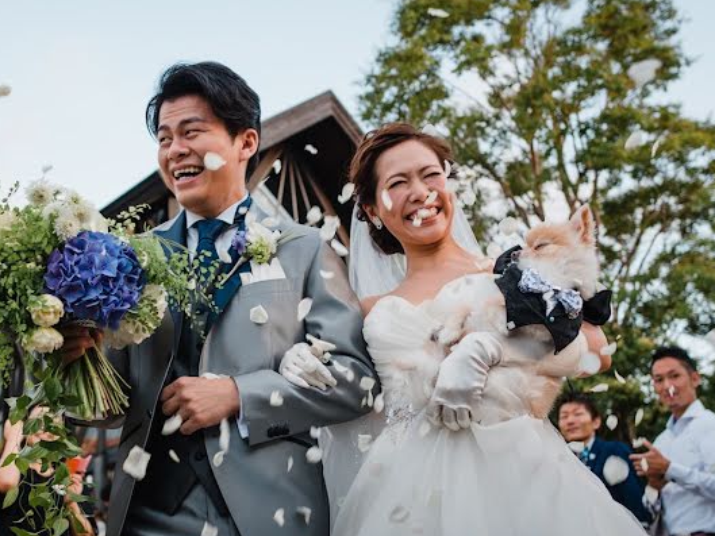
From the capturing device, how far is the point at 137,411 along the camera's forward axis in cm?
267

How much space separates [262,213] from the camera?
119 inches

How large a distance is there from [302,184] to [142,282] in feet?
30.8

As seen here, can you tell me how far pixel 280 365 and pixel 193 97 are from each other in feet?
3.00

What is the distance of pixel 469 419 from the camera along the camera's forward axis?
2720mm

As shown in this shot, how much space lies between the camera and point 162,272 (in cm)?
254

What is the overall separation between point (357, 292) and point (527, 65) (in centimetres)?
1682

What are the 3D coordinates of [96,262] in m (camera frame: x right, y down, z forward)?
(-0.68, -0.01, 2.37)

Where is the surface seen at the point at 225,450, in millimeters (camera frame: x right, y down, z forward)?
(-369, 508, 2508)

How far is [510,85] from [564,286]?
17.2 metres

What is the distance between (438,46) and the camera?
19211 millimetres

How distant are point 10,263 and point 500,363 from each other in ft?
4.81

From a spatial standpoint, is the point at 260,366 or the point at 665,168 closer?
the point at 260,366

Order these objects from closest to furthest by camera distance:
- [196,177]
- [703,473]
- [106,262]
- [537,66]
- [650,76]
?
[106,262] < [196,177] < [650,76] < [703,473] < [537,66]

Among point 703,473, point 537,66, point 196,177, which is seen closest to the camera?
point 196,177

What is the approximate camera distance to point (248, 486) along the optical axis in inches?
98.4

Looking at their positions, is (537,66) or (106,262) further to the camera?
(537,66)

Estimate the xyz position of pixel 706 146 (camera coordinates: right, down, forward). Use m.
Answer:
(6.87, -2.39, 18.46)

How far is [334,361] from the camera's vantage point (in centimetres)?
265

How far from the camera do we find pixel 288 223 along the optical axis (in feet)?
9.76

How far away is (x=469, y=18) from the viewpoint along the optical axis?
1912cm

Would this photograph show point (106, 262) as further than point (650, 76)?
No

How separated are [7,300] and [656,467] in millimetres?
4268
